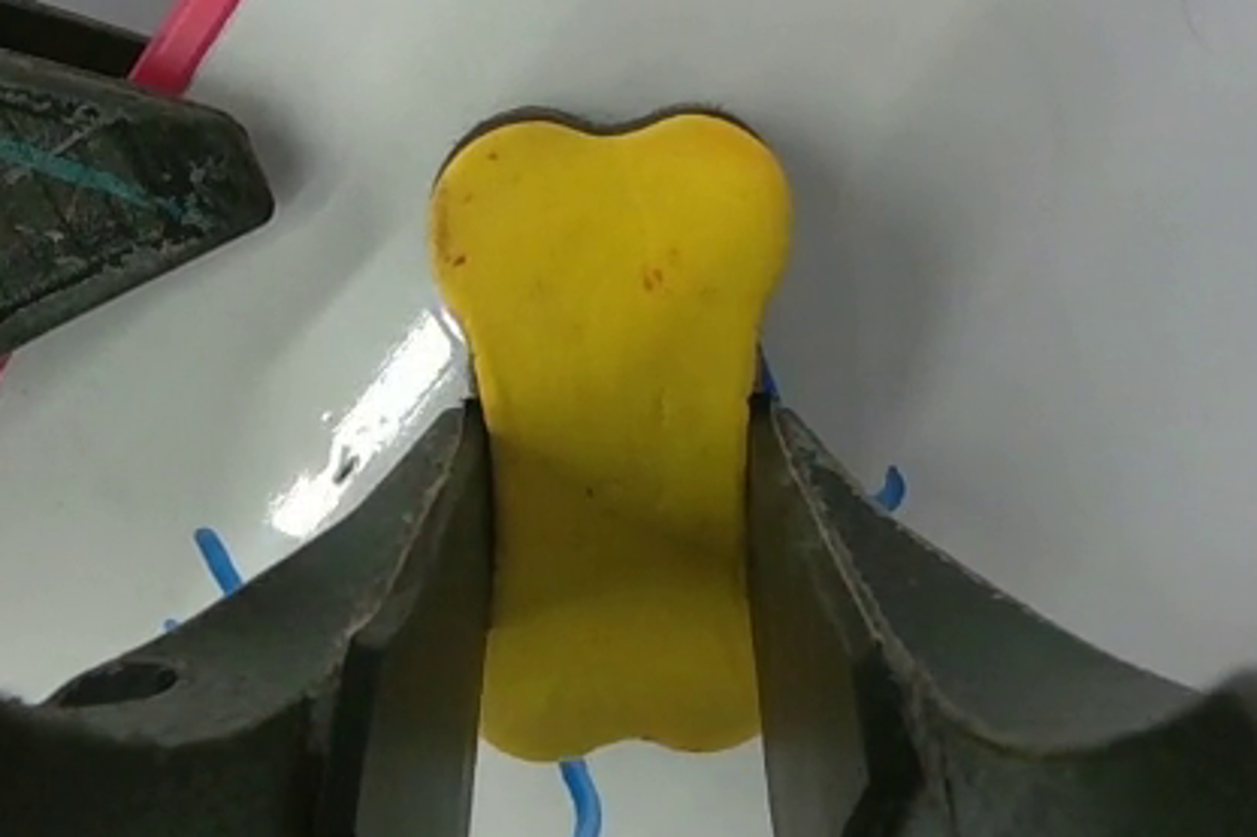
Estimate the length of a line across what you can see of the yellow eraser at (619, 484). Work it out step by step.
Physical span ≈ 6.5 cm
Edge pixels: (607, 131), (629, 738)
Span in the image = sqrt((629 - 607)^2 + (738 - 131)^2) = 607 px
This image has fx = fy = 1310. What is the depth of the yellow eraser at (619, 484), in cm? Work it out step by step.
Depth = focal length * physical span / span in the image = 1310 * 6.5 / 607 = 14.0 cm
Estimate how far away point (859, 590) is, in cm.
9.0
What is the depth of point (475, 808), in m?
0.168
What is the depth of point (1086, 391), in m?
0.156
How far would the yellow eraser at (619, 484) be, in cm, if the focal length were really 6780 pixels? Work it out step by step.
Depth = focal length * physical span / span in the image = 6780 * 6.5 / 607 = 72.6 cm
